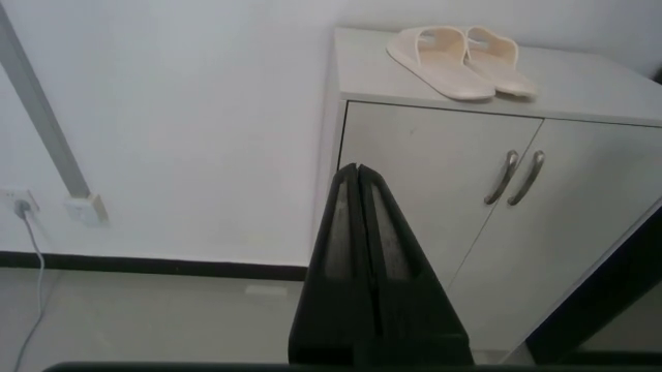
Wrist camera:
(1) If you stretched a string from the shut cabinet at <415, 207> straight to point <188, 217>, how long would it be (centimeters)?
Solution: About 66.8 centimeters, straight-line.
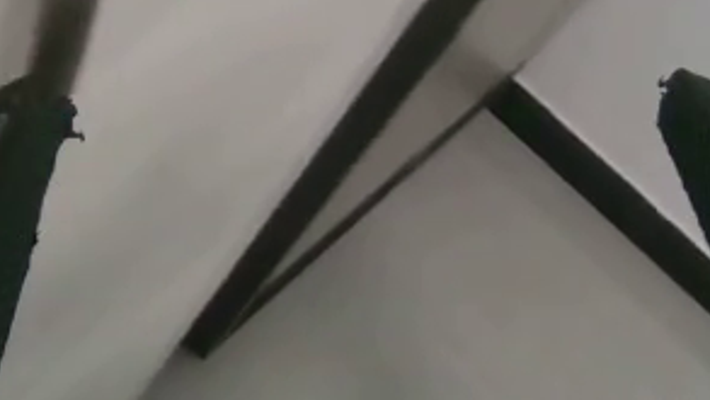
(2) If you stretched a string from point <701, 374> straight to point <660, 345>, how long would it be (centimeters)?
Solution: About 8.2 centimeters, straight-line.
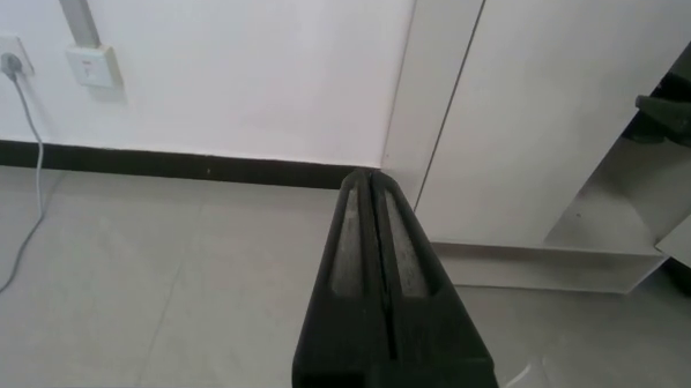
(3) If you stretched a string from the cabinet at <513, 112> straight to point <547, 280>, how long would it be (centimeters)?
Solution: About 50.5 centimeters, straight-line.
